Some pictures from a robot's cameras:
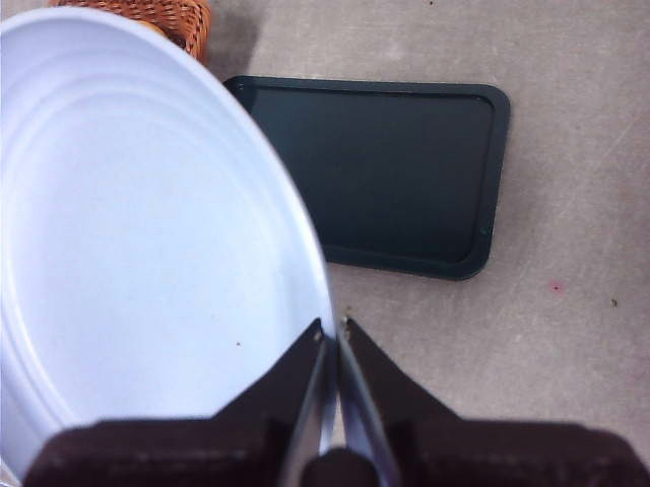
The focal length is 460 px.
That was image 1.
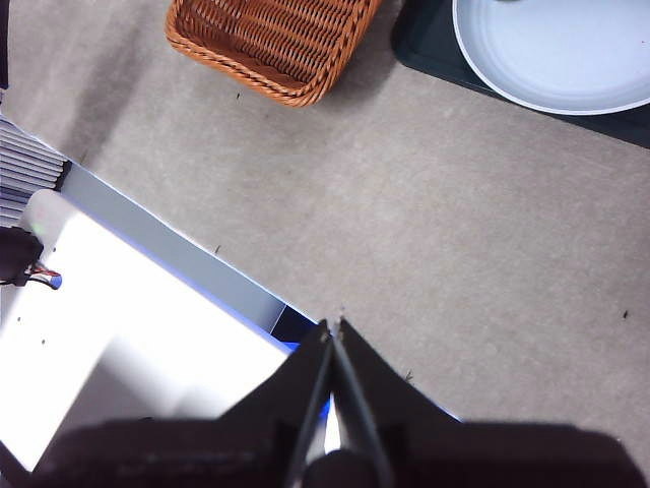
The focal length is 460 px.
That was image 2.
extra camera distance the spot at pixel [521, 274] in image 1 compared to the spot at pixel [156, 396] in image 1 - 15.9 cm
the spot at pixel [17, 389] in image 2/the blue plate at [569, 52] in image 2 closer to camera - The blue plate at [569, 52] in image 2
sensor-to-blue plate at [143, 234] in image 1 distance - 16.0 cm
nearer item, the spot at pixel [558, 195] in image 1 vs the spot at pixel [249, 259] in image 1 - The spot at pixel [249, 259] in image 1
